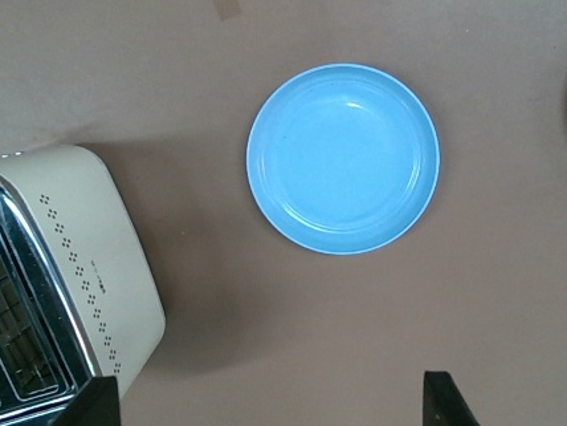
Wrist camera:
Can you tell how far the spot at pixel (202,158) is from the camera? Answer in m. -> 0.560m
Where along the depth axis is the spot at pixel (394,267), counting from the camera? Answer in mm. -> 572mm
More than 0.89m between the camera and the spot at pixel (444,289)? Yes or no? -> no
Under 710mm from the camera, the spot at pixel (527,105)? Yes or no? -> yes
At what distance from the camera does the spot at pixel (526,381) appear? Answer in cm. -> 59.1cm
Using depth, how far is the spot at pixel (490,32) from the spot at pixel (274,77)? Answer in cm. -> 22.7cm
